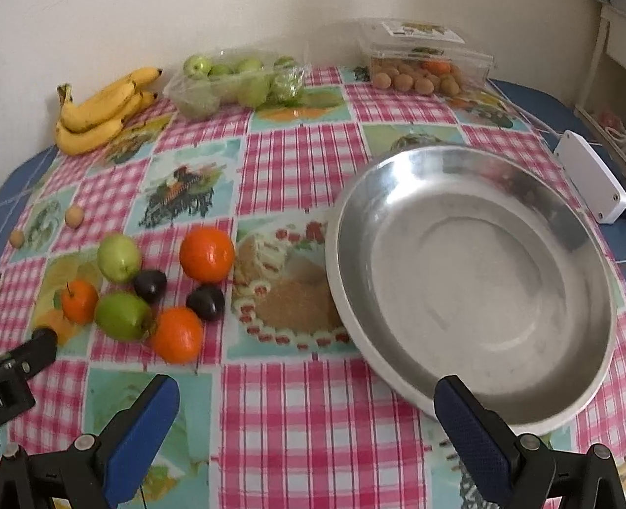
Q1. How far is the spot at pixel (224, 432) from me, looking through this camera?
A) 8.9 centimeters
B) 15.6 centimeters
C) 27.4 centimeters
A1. B

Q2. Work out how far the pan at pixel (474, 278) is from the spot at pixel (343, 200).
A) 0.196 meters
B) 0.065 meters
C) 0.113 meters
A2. C

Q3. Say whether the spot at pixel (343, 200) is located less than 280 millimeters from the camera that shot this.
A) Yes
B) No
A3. A

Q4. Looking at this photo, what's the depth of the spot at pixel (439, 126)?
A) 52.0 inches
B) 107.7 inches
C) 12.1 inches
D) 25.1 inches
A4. C

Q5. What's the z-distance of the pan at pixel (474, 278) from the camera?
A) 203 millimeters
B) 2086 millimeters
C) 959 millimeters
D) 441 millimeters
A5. A

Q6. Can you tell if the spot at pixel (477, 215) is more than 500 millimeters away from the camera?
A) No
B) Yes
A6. A

